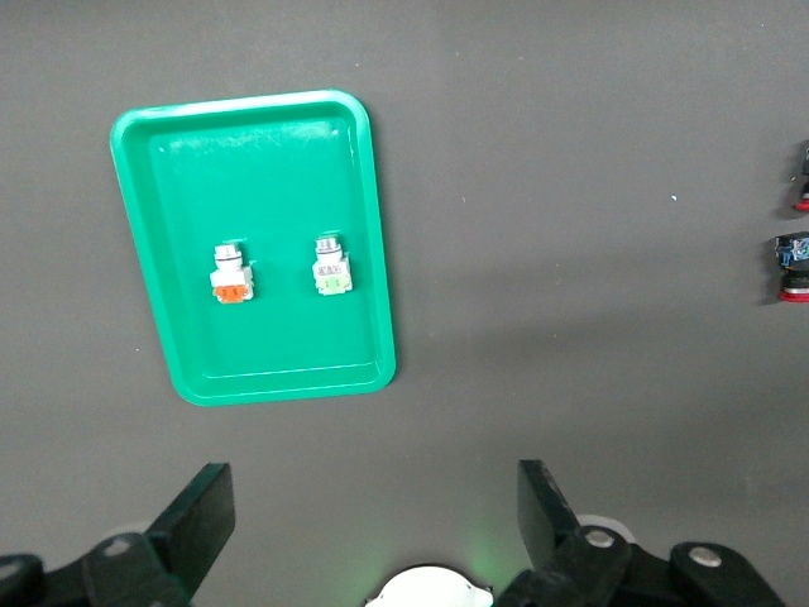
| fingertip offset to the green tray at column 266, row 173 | left 14 centimetres, then up 18 centimetres, then forward 38 centimetres |
